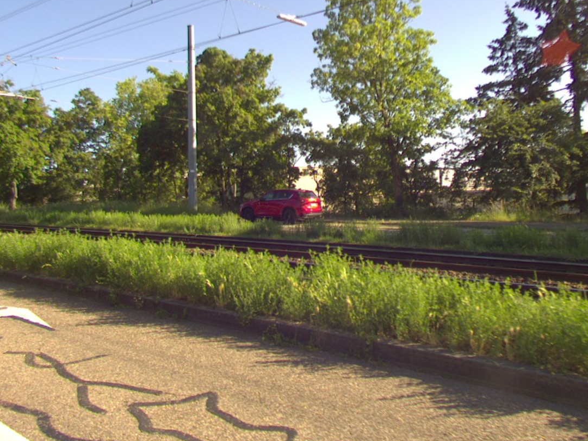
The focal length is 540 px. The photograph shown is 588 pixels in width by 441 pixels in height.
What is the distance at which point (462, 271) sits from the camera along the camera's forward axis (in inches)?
358

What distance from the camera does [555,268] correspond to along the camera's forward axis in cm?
894

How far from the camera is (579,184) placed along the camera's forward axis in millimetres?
31888

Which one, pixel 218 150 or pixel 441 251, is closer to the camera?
pixel 441 251

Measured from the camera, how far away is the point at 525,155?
25.8m

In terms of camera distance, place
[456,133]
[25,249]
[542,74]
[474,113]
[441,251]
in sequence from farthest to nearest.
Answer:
[542,74]
[474,113]
[456,133]
[441,251]
[25,249]

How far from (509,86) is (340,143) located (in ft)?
40.0

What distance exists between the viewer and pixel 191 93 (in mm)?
31438

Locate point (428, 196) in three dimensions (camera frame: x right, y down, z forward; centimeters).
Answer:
(777, -138, 3118)

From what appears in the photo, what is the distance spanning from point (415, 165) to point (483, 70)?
10236 millimetres

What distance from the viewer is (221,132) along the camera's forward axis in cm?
3708

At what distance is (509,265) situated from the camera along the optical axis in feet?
35.4

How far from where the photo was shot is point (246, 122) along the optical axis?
36.6 meters

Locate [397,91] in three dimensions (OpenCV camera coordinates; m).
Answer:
(5.42, -6.57, 27.97)

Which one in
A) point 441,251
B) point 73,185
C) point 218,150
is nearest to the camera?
point 441,251

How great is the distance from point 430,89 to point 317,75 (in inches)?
252

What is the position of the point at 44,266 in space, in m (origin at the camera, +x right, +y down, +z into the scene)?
(-4.18, 0.74, 9.27)

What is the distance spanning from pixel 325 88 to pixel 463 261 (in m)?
21.0

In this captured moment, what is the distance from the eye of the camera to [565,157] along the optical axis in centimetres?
2809

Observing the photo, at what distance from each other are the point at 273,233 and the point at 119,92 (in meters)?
53.6

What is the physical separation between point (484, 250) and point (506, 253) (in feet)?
1.54

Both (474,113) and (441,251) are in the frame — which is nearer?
(441,251)

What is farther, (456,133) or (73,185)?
(73,185)
